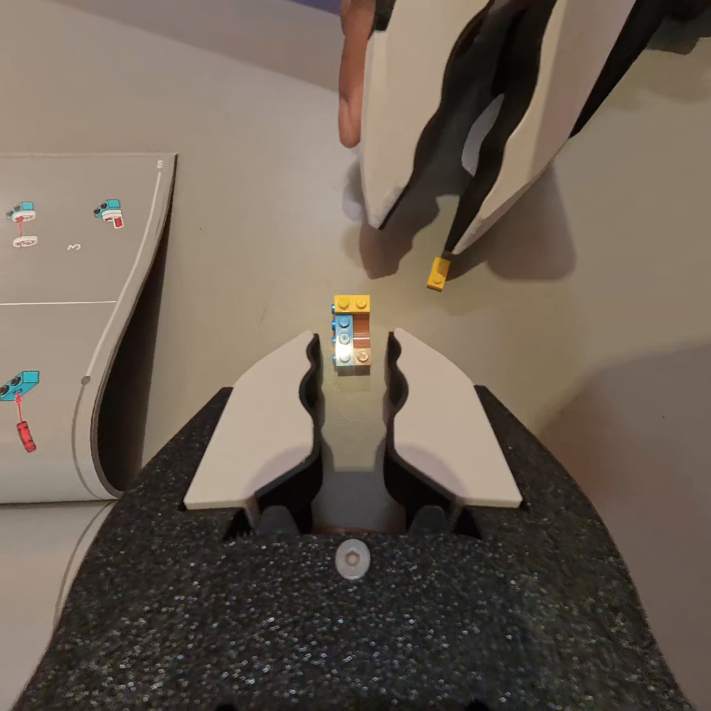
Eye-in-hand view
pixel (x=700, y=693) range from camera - 12.0 centimetres
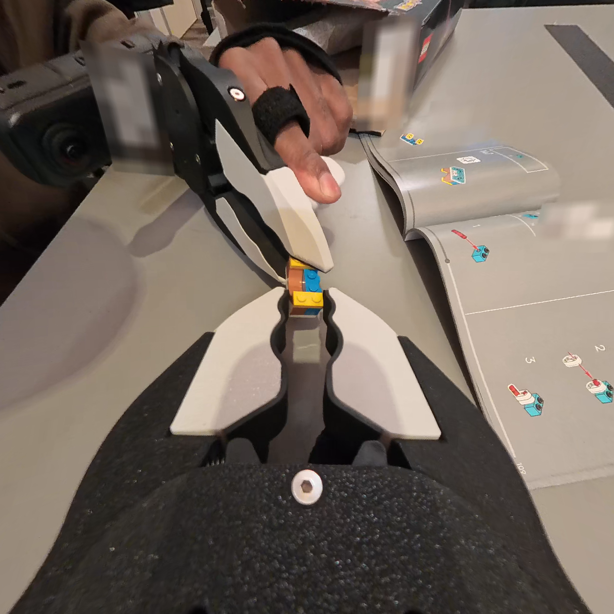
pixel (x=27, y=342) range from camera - 19.0 centimetres
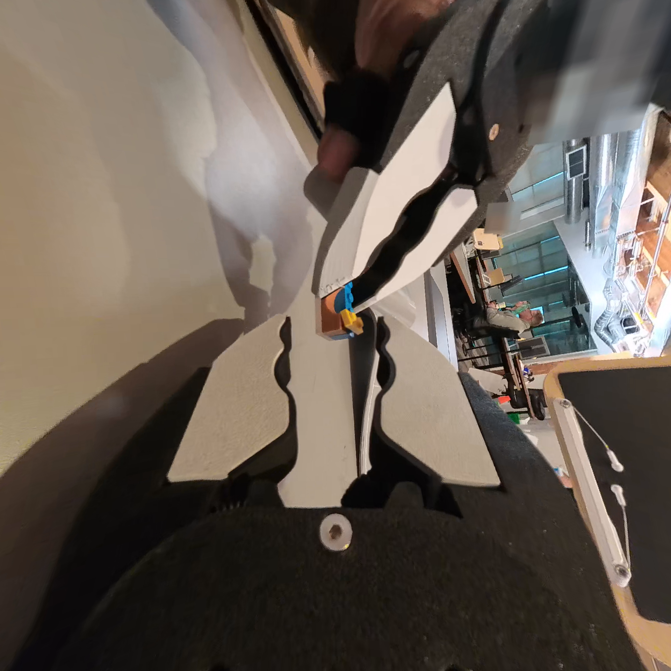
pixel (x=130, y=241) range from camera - 12.5 centimetres
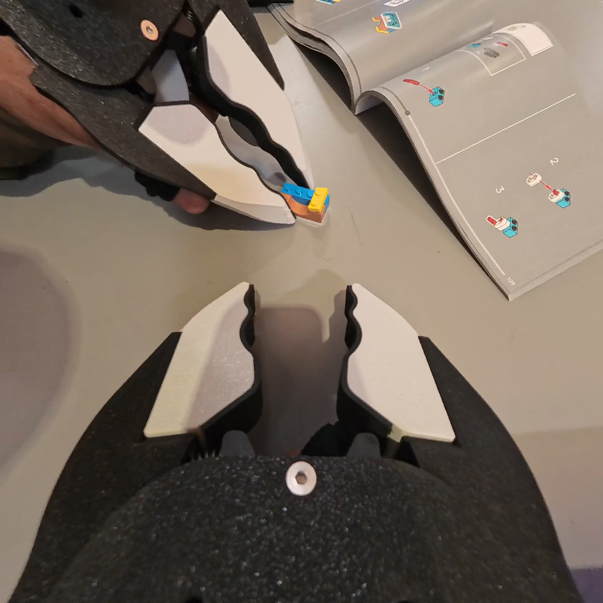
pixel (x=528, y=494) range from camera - 5.2 centimetres
